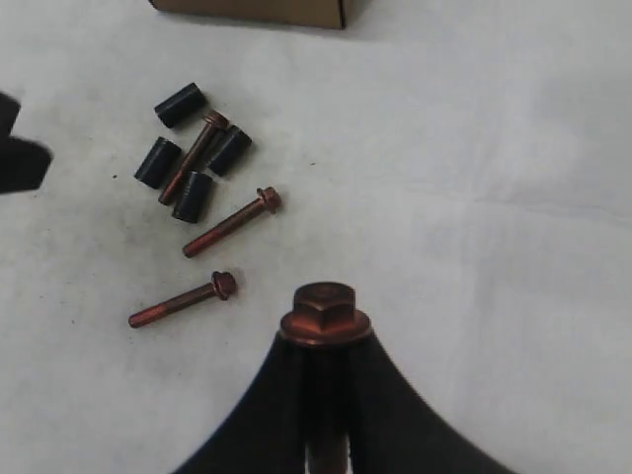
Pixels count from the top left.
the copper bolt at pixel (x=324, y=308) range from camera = 99 mm.
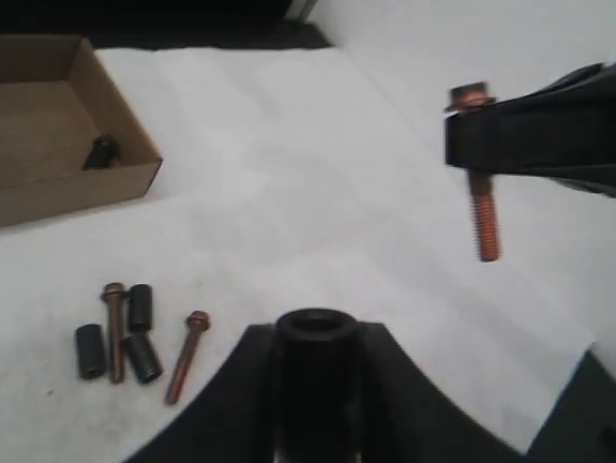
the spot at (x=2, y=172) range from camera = 432 mm.
